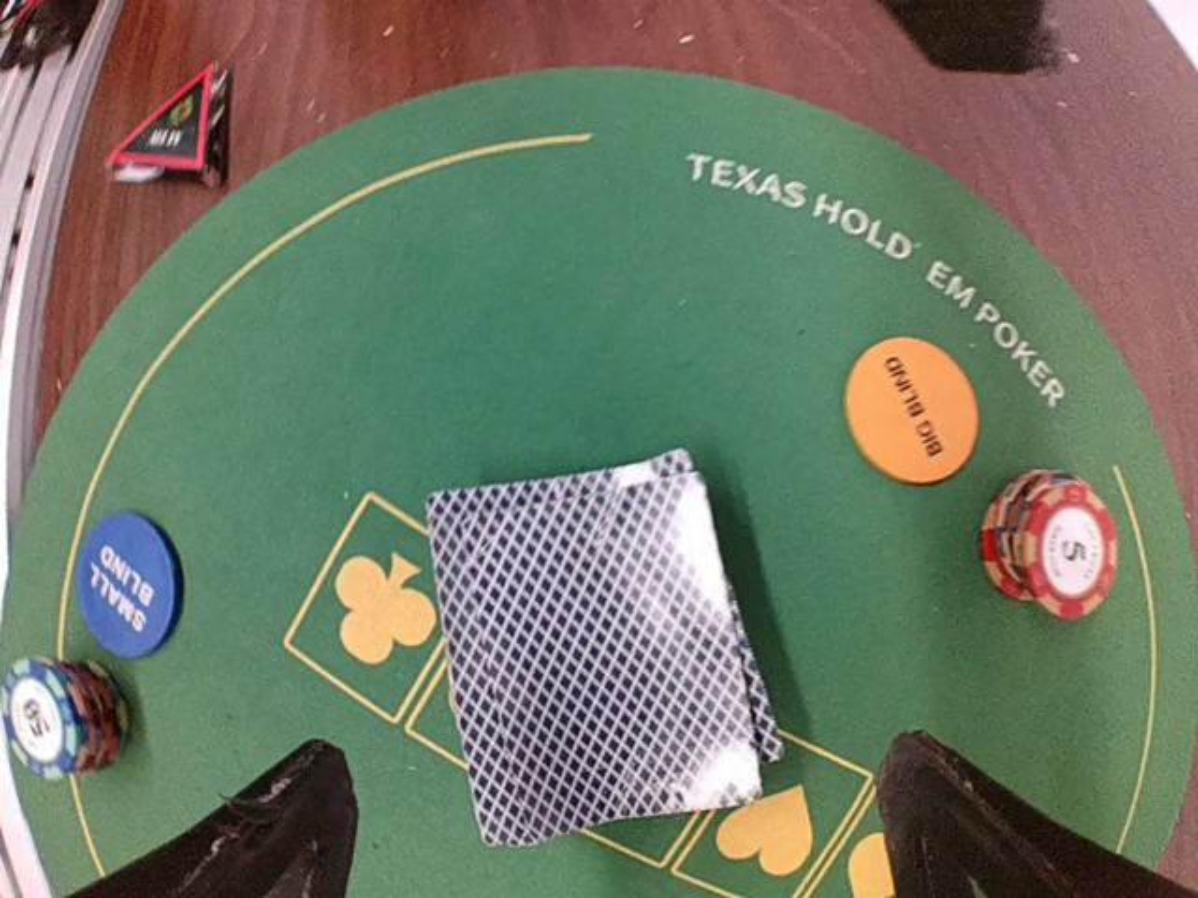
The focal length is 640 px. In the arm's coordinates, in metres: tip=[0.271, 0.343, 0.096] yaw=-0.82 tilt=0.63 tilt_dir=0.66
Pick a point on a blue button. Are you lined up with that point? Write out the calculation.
Blue button: at (126, 575)
Where the gripper would land, going straight down: (604, 721)
Error right in the image ≈ -0.157 m
Error up in the image ≈ 0.031 m
Image right, in the arm's axes = (cos(yaw), sin(yaw)) = (cos(-0.82), sin(-0.82)) = (0.682, -0.731)
Image up, in the arm's axes = (-sin(yaw), cos(yaw)) = (0.731, 0.682)
Move = error right × image right + error up × image up = -0.157 × (0.682, -0.731) + 0.031 × (0.731, 0.682) = (-0.084, 0.136) m
New position = tip + move = (0.271, 0.343) + (-0.084, 0.136) = (0.187, 0.479) m
Distance to move = √((-0.084)² + 0.136²) = 0.160 m
Lined up (within 0.02 m)? 0.160 ≥ 0.02, so no
